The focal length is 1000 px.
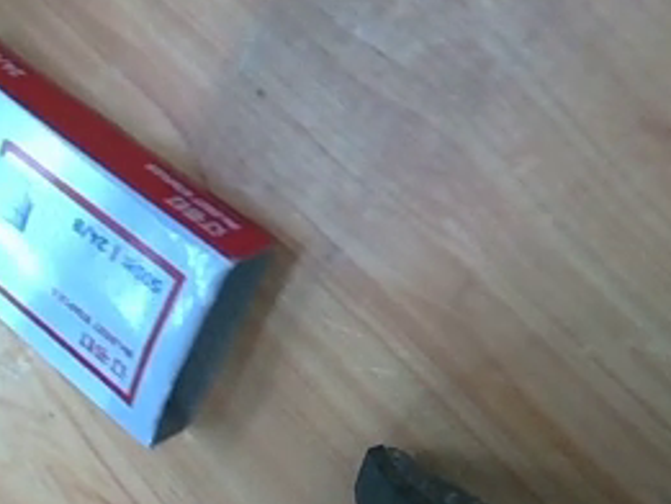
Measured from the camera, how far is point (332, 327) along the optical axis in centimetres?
15.3

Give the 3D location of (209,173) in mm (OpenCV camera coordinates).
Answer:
(-20, -12, 159)

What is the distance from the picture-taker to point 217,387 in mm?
166

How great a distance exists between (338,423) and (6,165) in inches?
2.73

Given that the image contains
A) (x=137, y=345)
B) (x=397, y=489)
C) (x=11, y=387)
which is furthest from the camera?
(x=11, y=387)

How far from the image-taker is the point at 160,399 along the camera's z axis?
15.6 cm

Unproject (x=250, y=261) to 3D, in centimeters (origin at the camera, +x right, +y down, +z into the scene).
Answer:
(-1.3, 0.1, 15.0)

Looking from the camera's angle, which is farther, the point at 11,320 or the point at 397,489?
the point at 11,320

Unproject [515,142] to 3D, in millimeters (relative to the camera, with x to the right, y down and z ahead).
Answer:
(22, -14, 135)

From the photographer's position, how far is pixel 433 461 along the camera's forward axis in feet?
0.49

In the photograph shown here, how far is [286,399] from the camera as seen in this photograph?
6.28 inches

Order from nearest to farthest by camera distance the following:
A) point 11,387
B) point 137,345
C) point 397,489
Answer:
1. point 397,489
2. point 137,345
3. point 11,387

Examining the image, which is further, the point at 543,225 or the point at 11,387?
the point at 11,387

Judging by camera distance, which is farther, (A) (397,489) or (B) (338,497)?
(B) (338,497)

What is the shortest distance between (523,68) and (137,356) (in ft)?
0.23

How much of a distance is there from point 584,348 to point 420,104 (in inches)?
1.51

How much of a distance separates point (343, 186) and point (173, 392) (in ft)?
0.14

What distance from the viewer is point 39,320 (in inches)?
6.56

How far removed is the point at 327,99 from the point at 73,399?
78 mm

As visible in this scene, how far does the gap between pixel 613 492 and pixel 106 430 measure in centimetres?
9.0

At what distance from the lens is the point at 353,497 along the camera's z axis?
0.16 m

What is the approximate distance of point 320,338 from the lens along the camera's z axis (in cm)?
15.4

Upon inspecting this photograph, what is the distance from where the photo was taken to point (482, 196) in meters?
0.14
